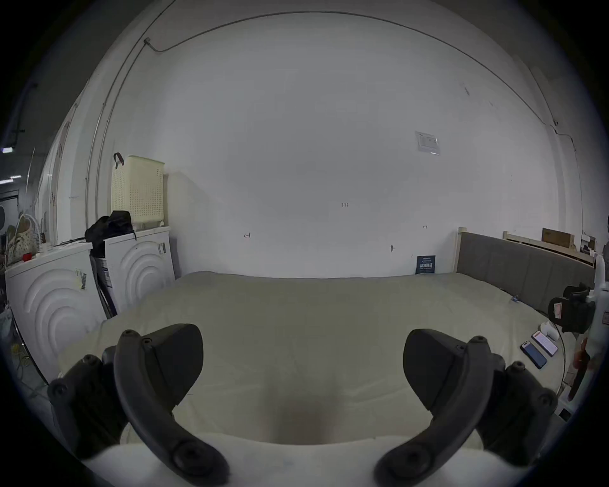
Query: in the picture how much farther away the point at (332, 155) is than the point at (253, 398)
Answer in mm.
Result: 757
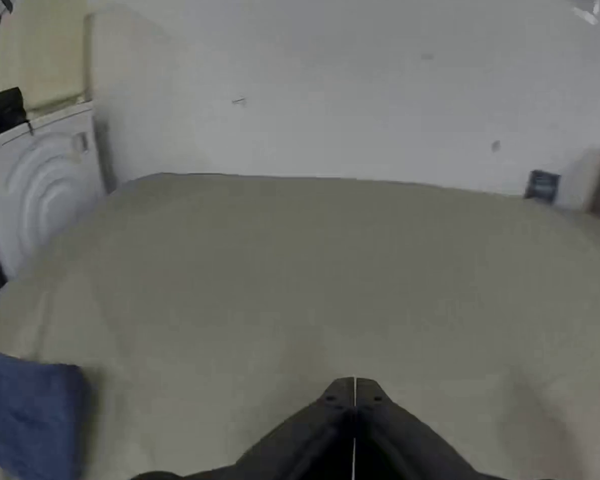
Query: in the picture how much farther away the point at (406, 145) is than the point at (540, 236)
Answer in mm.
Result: 345
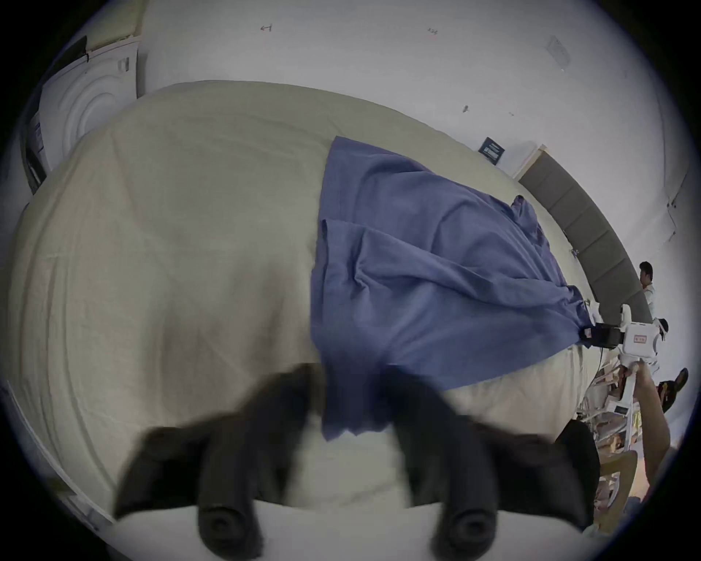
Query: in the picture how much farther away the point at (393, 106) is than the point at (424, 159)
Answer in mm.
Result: 345
